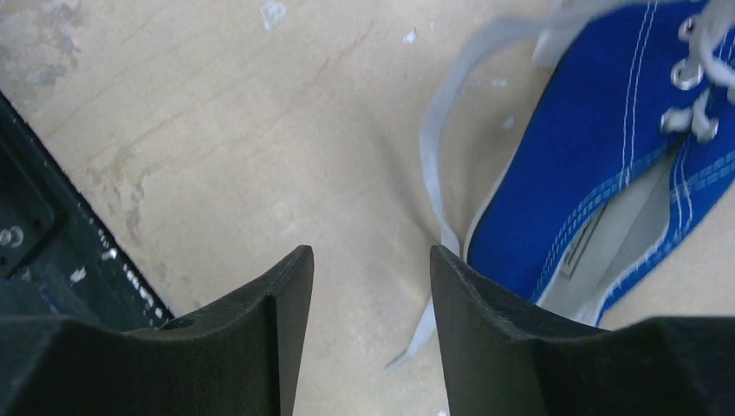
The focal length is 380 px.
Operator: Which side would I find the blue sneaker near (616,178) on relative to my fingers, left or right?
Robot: From what I can see, right.
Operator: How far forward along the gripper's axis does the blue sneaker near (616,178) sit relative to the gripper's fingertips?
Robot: 22 millimeters ahead.
